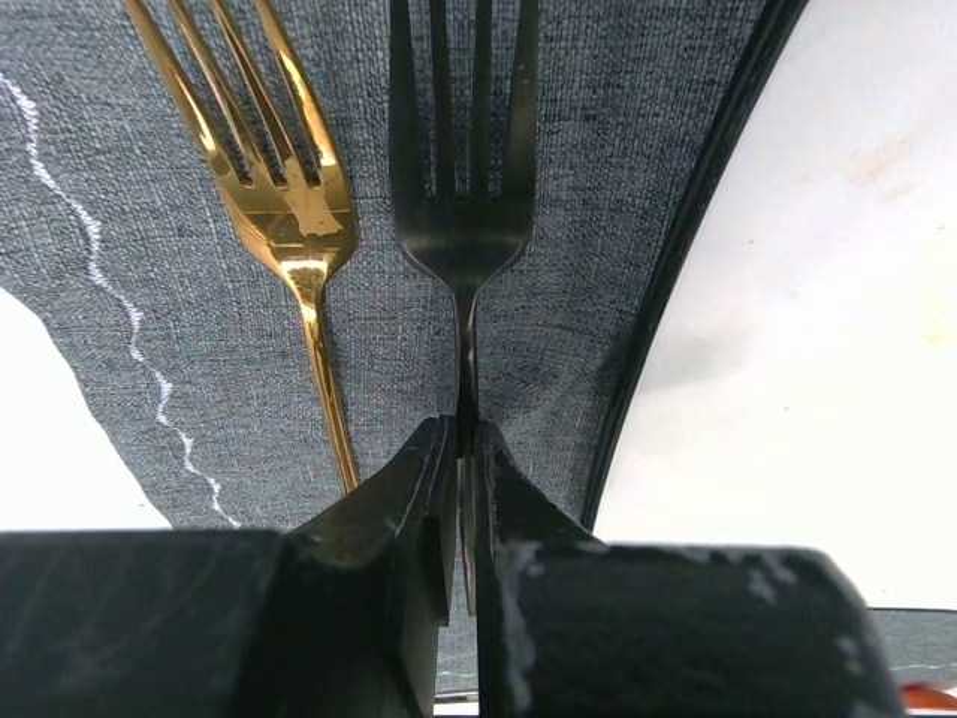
Along the approach vector, what's the offset from the TCP to the gold fork at (292, 193), in inches?
0.4 inches
Verify: TCP axis passes within 1.6 inches of the gold fork at (292, 193). (yes/no)
No
Compute the depth of the black fork at (465, 240) in camera coordinates. [inches]
4.4 inches
